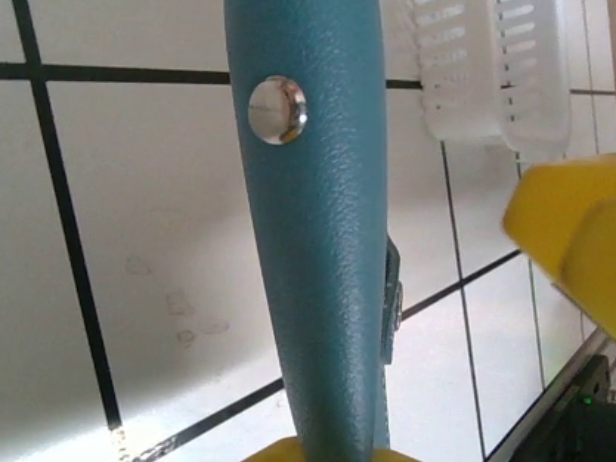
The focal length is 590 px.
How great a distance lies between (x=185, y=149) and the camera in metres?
0.17

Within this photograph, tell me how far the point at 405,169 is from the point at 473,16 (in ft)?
0.23

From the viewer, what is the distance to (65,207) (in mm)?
141

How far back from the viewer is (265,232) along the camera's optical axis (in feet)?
0.21

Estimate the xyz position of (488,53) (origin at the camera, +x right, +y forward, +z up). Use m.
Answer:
(0.075, 0.246, 0.074)

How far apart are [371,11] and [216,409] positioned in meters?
0.14

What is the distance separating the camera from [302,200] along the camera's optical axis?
0.06 meters

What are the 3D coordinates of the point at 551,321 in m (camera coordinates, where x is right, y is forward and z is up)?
(0.170, 0.400, -0.063)

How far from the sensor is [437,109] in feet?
0.90

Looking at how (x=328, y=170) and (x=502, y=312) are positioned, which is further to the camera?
(x=502, y=312)

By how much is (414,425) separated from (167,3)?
0.19m

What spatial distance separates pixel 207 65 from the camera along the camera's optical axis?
0.587ft

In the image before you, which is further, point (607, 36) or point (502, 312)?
point (607, 36)

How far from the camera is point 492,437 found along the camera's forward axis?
1.037 ft

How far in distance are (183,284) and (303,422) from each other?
104 millimetres

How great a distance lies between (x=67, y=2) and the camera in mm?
146

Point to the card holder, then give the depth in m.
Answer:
[313, 247], 0.062 m

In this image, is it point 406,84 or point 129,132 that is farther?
point 406,84
